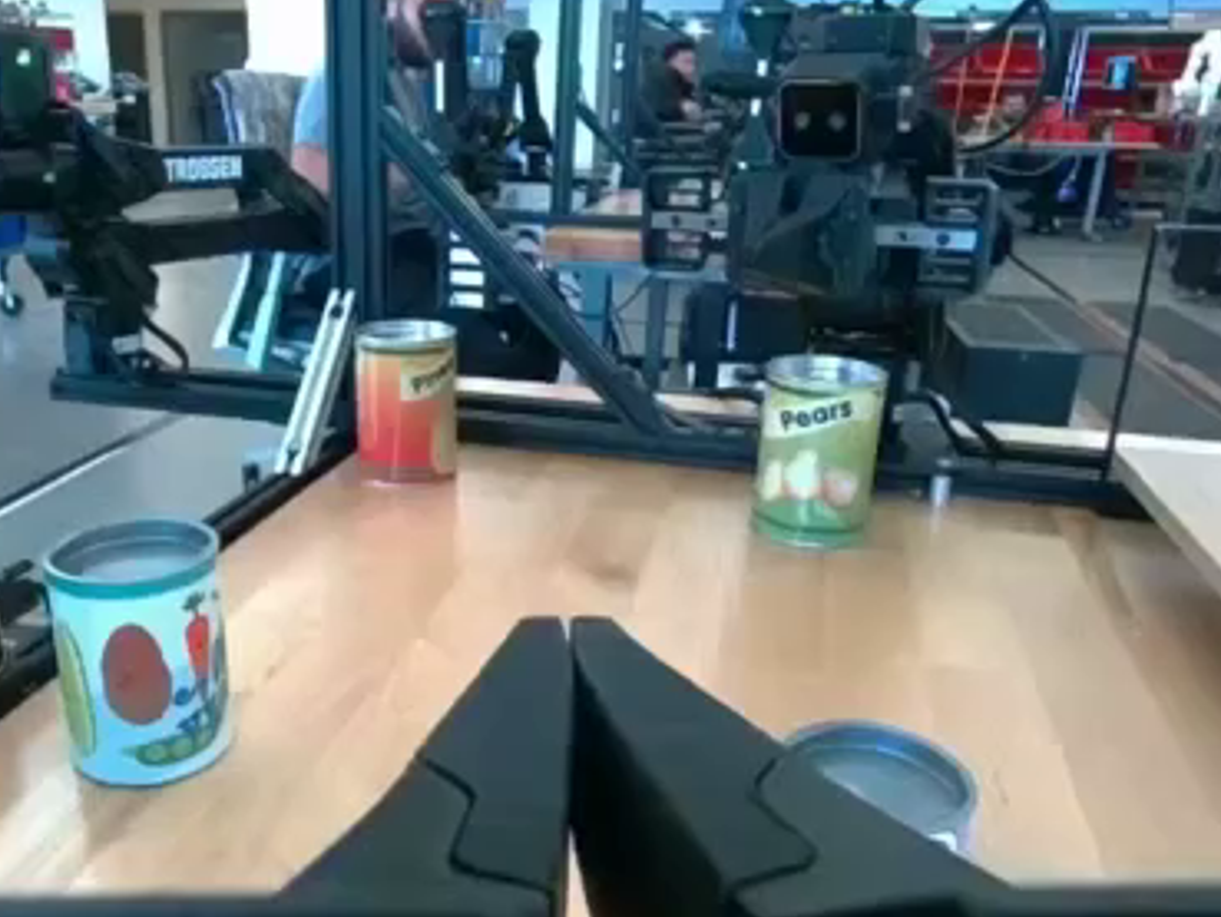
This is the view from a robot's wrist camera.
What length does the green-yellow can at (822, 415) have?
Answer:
approximately 10.8 centimetres
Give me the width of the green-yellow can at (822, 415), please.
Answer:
approximately 6.3 centimetres
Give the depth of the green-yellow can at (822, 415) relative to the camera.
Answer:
approximately 60.4 centimetres
